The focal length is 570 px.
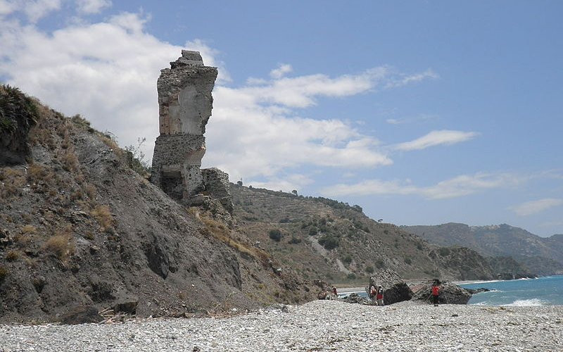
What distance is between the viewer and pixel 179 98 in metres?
26.1

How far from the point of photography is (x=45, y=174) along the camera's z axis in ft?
53.6

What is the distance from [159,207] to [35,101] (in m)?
5.39

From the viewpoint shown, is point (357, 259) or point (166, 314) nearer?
point (166, 314)

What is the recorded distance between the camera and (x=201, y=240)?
2138 cm

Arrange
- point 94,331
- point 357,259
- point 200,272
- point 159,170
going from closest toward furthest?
point 94,331 → point 200,272 → point 159,170 → point 357,259

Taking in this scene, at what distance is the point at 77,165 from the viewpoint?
58.1 ft

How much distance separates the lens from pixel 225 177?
92.6ft

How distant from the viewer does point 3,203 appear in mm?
14664

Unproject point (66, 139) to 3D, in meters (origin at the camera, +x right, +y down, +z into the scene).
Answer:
(-7.08, -1.22, 18.66)

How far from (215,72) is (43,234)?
558 inches

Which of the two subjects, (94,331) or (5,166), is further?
(5,166)

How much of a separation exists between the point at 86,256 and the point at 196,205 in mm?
11127

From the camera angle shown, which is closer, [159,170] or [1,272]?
[1,272]

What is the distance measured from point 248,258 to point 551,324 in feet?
39.6

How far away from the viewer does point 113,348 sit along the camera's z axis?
981 cm

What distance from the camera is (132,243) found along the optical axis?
16594 mm

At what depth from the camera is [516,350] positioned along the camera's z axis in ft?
41.4

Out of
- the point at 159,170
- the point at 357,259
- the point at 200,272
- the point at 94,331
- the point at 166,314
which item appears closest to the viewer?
the point at 94,331

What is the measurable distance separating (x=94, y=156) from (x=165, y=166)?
717 cm

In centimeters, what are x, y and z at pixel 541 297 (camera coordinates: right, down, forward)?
(2255, 1053, 4912)

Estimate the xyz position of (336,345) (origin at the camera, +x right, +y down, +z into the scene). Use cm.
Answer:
(113, 350, 1173)

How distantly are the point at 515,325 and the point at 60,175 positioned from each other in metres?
14.5
